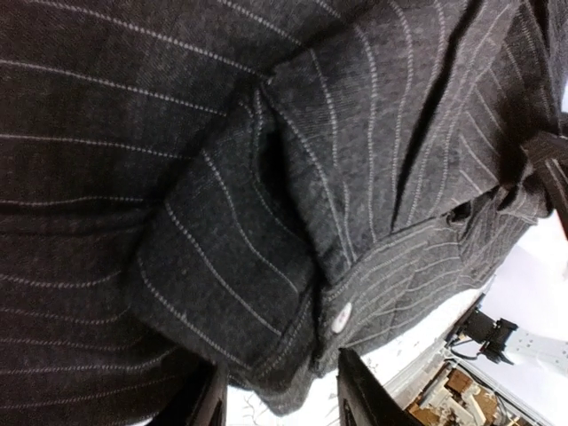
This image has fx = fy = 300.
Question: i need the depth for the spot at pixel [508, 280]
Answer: ~65 cm

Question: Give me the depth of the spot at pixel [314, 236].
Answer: ~7 cm

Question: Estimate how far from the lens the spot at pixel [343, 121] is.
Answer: ~6 cm

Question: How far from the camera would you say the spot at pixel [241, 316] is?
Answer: ~7 cm

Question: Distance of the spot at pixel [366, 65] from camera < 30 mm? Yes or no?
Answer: No

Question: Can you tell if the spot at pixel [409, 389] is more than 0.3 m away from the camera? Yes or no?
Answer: Yes

